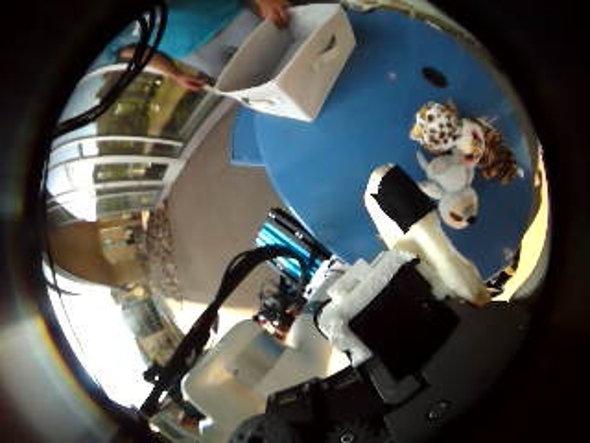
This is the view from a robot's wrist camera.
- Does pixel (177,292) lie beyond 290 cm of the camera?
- Yes.
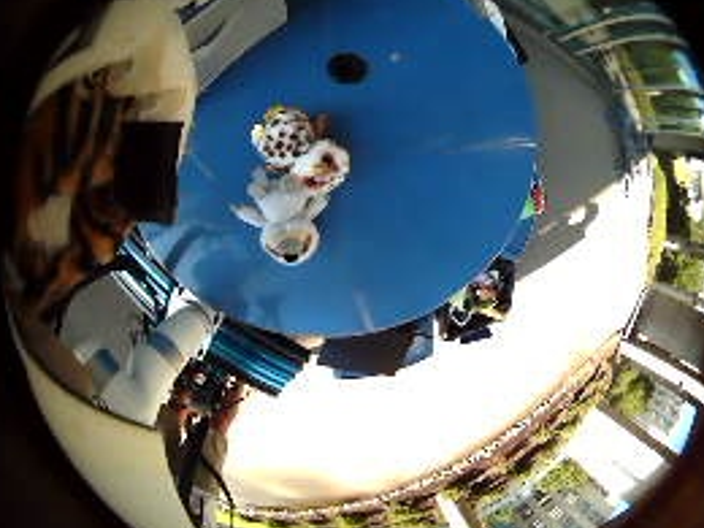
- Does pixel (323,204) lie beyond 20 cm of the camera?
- Yes.
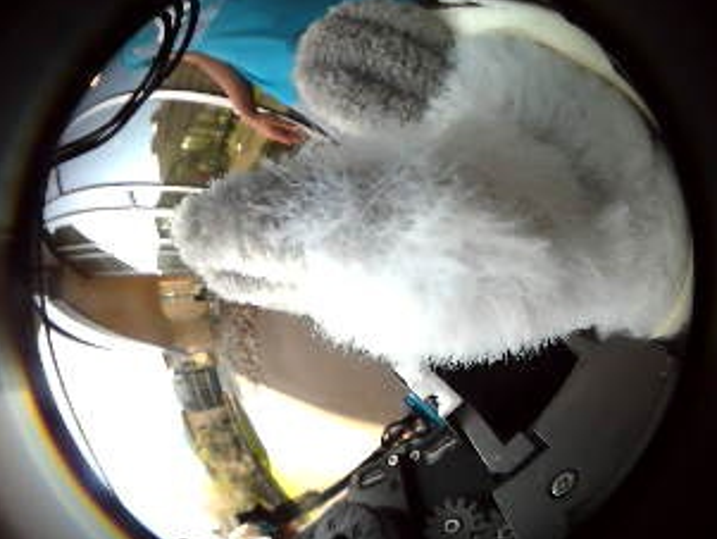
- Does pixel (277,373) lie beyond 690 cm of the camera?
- No.
